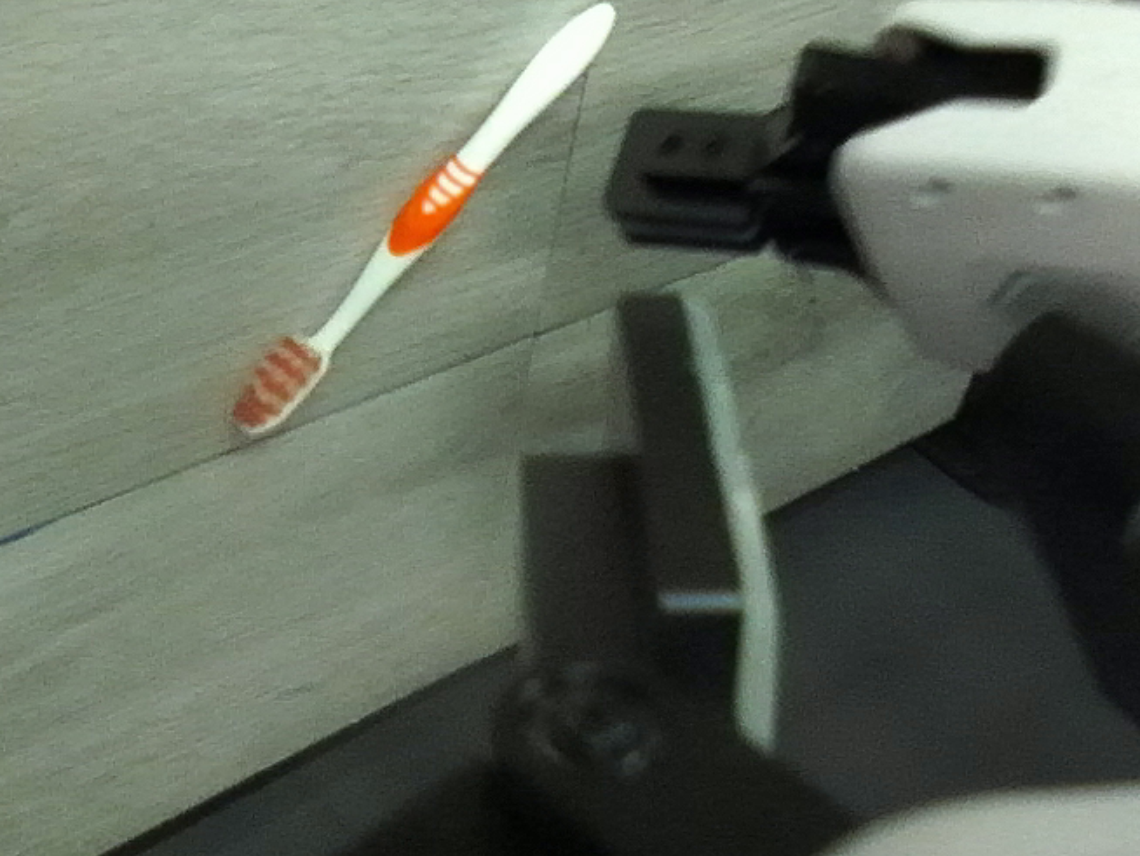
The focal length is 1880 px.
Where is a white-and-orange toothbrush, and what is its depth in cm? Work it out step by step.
Pixel: (285, 373)
Edge pixels: (238, 430), (603, 3)
Apparent span = sqrt((603 - 238)^2 + (430 - 3)^2) = 562 px
True span: about 16.1 cm
Distance = focal length * true span / apparent span = 1880 * 16.1 / 562 = 53.9 cm
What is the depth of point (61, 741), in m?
0.57
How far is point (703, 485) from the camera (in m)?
0.12
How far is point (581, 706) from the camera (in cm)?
10.9
